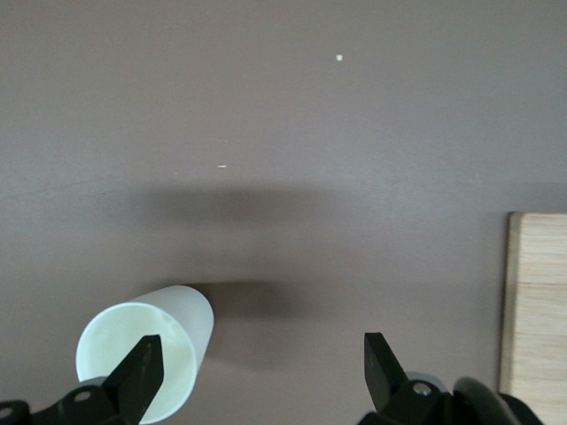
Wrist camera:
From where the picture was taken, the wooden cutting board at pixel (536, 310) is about 25.2 centimeters away.
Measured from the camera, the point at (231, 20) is 27.4 centimeters away.
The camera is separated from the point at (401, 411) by 9.3 centimeters.
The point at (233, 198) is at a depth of 28.1 centimeters.
